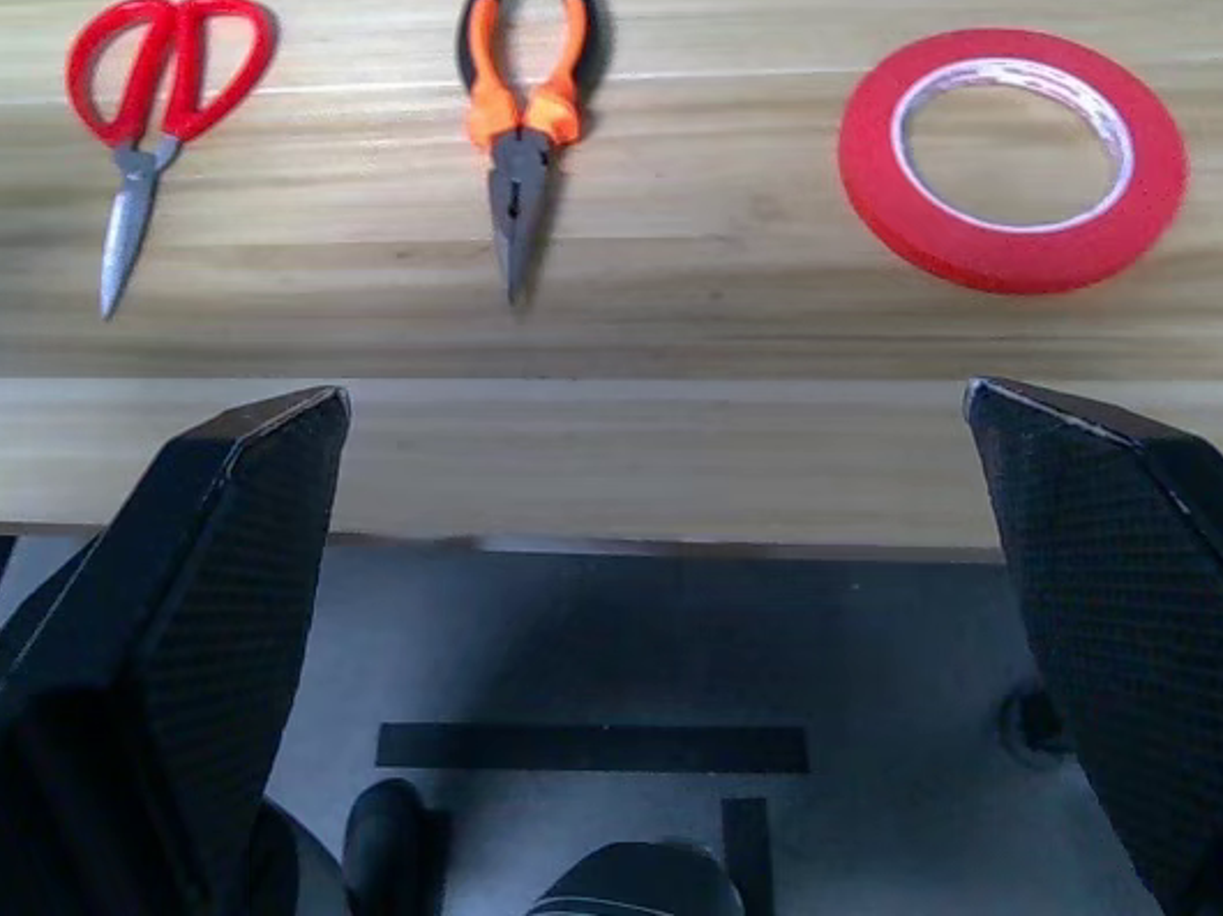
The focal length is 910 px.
**Question:** The scissors is not as close as the tape to which side edge of the photo, left or right? Format: JSON
**Answer:** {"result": "right"}

**Question:** Would it be wrong to say the tape is in the right half of the picture? Format: JSON
**Answer:** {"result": "no"}

